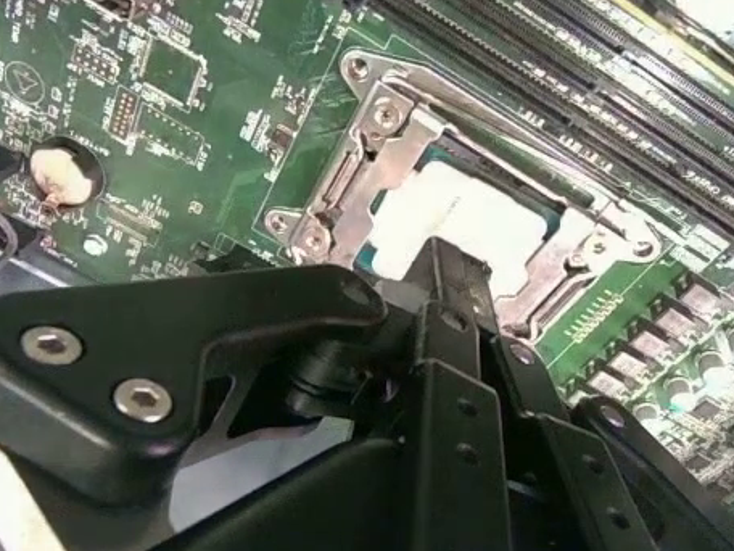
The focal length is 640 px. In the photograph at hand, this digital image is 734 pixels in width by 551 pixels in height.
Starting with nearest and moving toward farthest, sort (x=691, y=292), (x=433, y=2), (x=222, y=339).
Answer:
1. (x=222, y=339)
2. (x=433, y=2)
3. (x=691, y=292)

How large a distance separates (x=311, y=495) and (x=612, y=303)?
14.8 centimetres

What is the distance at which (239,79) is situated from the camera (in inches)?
7.26

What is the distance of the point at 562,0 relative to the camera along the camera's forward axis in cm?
15.2

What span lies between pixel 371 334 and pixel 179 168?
4.60 inches

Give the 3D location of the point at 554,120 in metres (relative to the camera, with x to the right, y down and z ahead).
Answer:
(0.050, -0.041, 0.168)

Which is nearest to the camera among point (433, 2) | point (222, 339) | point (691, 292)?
point (222, 339)

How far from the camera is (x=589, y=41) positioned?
0.510ft

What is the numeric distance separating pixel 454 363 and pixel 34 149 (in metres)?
0.169

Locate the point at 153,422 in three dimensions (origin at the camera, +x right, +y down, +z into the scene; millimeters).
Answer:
(-24, 17, 72)

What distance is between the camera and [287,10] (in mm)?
171

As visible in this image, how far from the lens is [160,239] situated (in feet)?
0.730

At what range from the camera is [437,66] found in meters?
0.168

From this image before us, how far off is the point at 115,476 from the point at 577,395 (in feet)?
0.568

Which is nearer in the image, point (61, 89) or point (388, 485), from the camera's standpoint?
point (388, 485)

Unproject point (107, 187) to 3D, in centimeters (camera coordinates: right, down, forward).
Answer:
(-8.5, -2.9, 21.6)

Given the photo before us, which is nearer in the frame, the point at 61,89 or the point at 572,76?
the point at 572,76

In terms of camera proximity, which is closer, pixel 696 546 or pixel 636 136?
pixel 696 546

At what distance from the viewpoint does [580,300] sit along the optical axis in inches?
7.81

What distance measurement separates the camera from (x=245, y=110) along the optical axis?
0.189m

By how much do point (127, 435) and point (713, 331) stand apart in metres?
0.184

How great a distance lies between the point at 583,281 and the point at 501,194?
3.8 centimetres

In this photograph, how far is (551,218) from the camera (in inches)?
7.03
